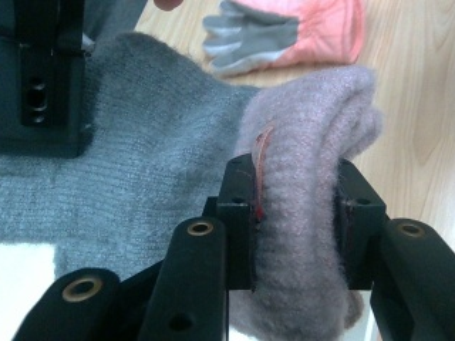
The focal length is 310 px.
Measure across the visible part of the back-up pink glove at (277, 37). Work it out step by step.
Actual span ≈ 19.7 cm
Opposite edges: (209, 37), (361, 37)
Span in pixels = 361 − 209 = 152 px
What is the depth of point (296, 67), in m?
0.37
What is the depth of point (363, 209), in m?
0.07
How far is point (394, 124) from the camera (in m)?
0.30
